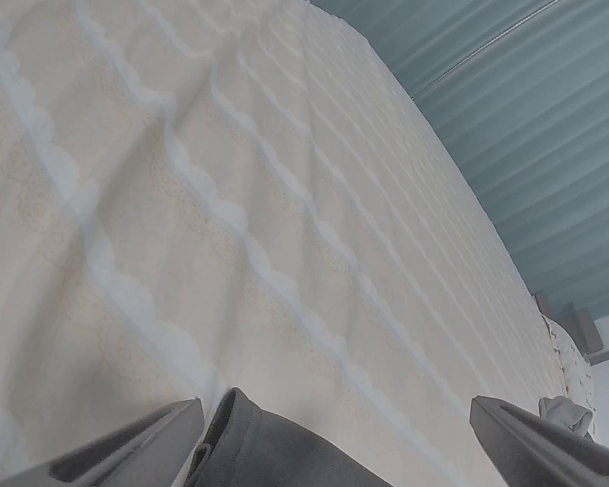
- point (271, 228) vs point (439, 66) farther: point (439, 66)
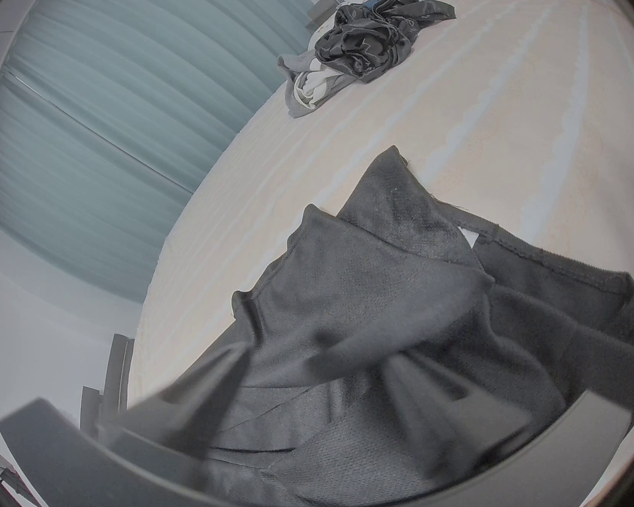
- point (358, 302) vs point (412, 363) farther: point (358, 302)
